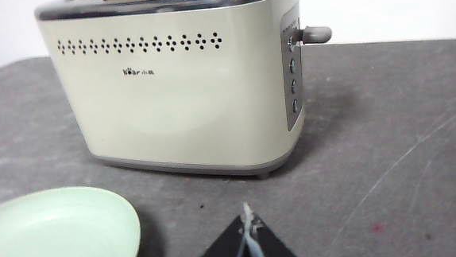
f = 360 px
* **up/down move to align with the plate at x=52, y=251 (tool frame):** 11.2 cm down.
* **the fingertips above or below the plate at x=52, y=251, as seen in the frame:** Above.
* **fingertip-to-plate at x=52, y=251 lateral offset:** 16.3 cm to the left.
